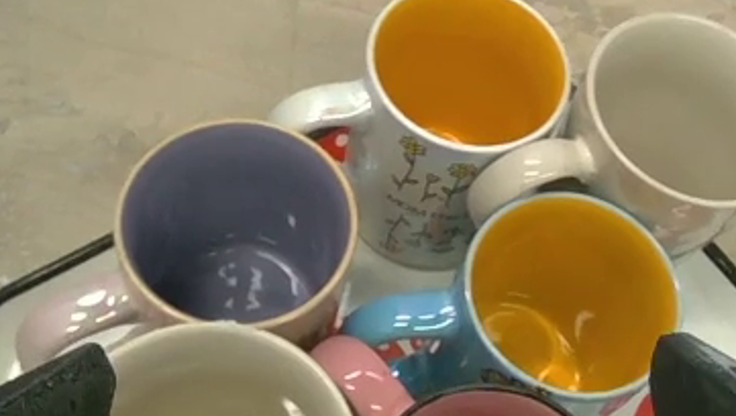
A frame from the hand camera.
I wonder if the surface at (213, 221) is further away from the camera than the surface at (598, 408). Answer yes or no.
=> Yes
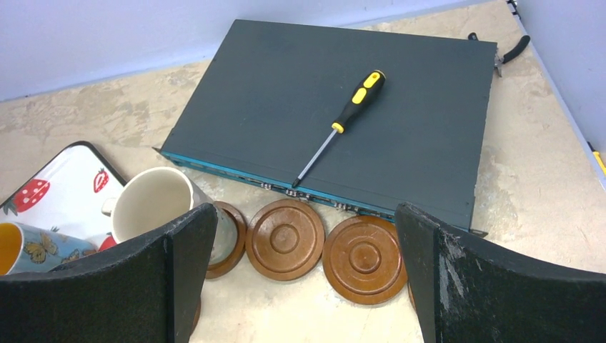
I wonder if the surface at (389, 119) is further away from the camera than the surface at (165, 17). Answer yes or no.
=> No
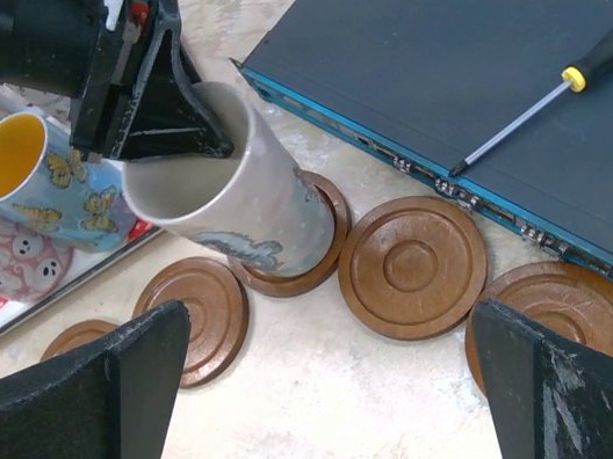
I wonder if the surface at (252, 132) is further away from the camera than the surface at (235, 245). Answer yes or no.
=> No
